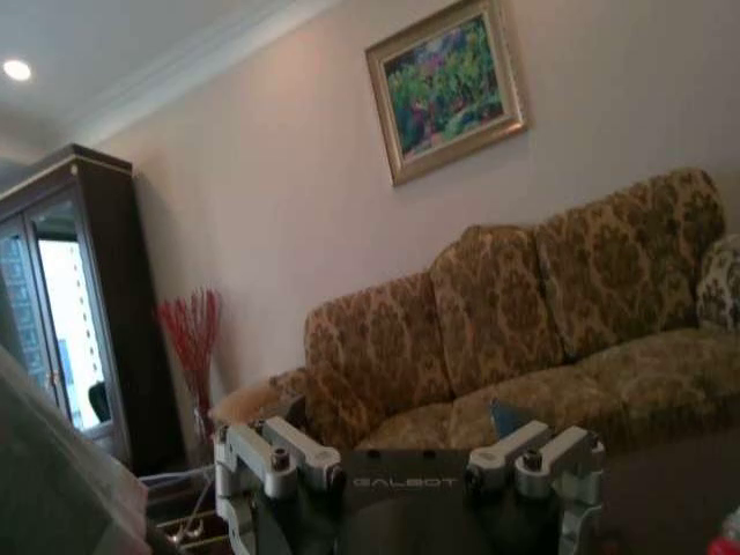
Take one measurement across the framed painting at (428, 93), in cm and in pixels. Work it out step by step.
Physical size ≈ 80.5 cm
Edge pixels: (377, 107), (519, 69)
Apparent size = √((519 - 377)² + (107 - 69)²) = 147 px
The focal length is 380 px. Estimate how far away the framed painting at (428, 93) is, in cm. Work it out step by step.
Distance from the camera = focal length × physical size / apparent size = 380 × 80.5 / 147 = 208.1 cm
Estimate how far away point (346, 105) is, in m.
2.296
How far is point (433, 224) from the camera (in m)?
2.189
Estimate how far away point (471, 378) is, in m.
1.757
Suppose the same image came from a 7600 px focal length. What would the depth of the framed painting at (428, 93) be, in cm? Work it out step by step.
Distance from the camera = focal length × physical size / apparent size = 7600 × 80.5 / 147 = 4161.9 cm
